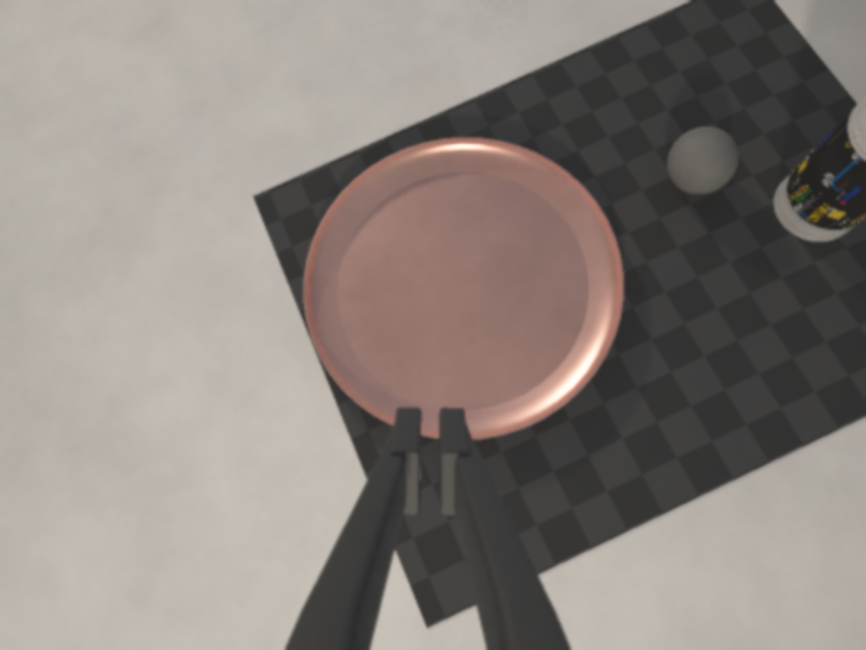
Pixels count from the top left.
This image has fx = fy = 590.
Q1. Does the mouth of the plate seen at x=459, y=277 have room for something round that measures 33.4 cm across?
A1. nope

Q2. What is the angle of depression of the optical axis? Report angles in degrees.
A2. 74 degrees

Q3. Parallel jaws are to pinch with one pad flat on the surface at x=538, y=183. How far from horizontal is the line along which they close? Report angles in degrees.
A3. 70 degrees

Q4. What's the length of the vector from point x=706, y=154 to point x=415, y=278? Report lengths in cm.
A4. 17.1 cm

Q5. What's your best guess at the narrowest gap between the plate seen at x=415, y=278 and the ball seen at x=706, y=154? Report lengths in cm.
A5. 4.4 cm

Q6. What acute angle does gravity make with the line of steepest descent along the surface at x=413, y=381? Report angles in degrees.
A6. 90 degrees

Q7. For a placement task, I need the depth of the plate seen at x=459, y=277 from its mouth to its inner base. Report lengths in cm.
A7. 1.1 cm

